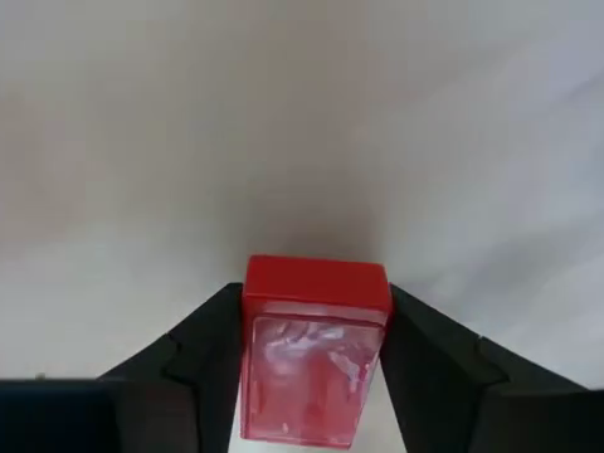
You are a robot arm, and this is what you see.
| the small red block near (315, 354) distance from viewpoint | 0.10 metres. |
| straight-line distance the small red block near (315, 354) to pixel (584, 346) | 0.09 metres. |
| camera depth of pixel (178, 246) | 0.11 metres. |
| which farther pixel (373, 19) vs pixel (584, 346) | Pixel (584, 346). |
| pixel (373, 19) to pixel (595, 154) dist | 0.06 metres. |
